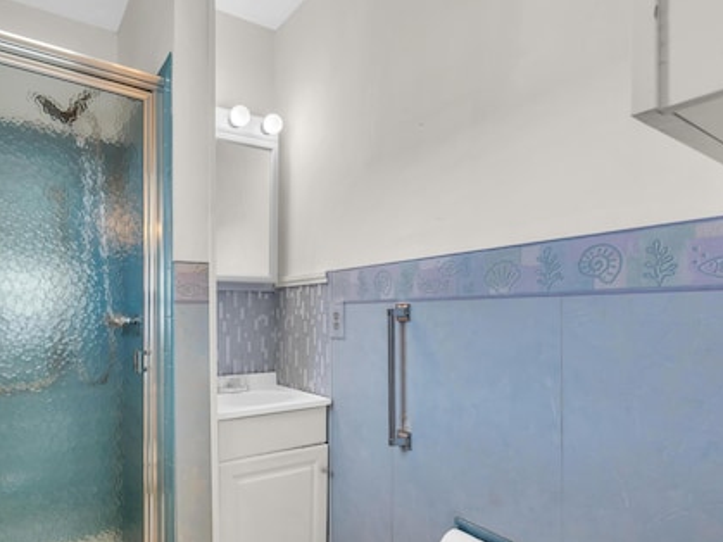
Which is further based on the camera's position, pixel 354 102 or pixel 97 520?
pixel 354 102

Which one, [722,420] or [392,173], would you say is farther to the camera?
[392,173]

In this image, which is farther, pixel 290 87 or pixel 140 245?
pixel 290 87

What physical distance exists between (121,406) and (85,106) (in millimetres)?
1071

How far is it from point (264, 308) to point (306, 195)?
62 cm

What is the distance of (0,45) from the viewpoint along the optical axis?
1321mm

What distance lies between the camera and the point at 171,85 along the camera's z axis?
5.18ft

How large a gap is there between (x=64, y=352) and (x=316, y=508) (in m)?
1.21

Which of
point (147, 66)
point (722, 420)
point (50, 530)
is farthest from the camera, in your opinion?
point (147, 66)

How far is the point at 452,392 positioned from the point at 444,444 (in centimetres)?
17

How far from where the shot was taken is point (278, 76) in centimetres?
243

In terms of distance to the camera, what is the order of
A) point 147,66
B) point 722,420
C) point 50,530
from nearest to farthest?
point 722,420 < point 50,530 < point 147,66

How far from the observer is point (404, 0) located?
175 centimetres

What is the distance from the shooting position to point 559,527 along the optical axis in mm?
1207

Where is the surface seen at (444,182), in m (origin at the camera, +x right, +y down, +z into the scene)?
(0.25, -0.28, 1.57)

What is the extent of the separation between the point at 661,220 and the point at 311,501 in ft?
5.15

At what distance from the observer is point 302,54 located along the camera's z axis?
7.46 ft

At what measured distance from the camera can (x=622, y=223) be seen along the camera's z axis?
1.17 meters

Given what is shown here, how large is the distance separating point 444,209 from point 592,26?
57cm

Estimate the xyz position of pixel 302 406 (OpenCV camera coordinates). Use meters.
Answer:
(-0.26, 0.57, 1.84)

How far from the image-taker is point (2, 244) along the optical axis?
1277 mm

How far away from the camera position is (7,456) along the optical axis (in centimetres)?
124

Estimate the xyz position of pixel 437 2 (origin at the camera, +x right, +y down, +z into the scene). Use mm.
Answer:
(225, -869, 1629)
